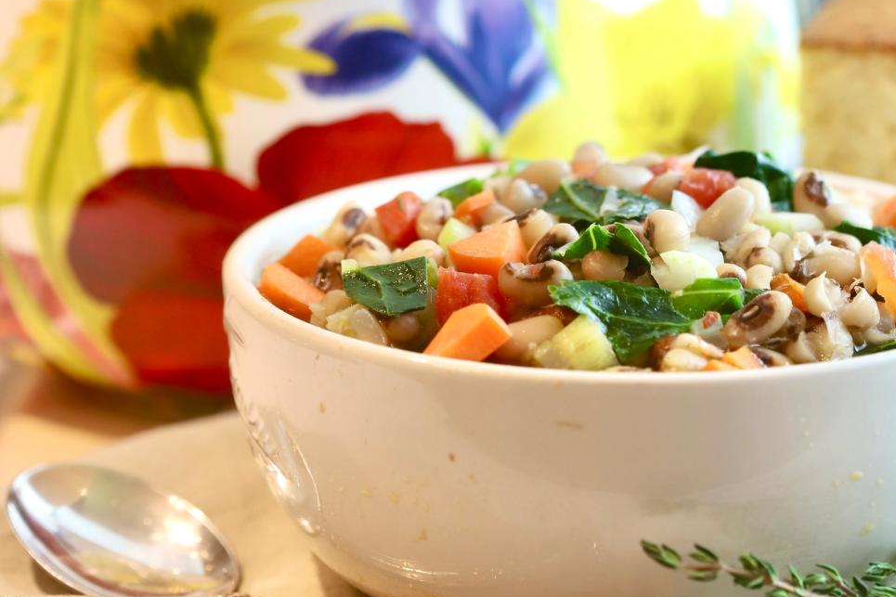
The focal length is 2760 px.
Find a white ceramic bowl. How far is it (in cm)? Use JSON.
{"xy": [610, 457], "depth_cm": 43.1}
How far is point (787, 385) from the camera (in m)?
0.43
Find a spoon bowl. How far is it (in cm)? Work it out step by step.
Pixel: (118, 537)
Endpoints: (8, 498), (238, 578)
Size in pixels = √((238 − 8)² + (578 − 498)²) = 244 px
True size ≈ 4.5 cm
Depth = focal length × true size / size in pixels = 2760 × 4.5 / 244 = 50.9 cm
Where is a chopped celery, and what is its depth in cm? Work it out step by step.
Pixel: (576, 347)
Endpoints: (533, 353), (611, 344)
Size in pixels = √((611 − 533)² + (353 − 344)²) = 79 px
True size ≈ 1.3 cm
Depth = focal length × true size / size in pixels = 2760 × 1.3 / 79 = 45.4 cm
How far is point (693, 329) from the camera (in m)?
0.45
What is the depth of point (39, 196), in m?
0.57
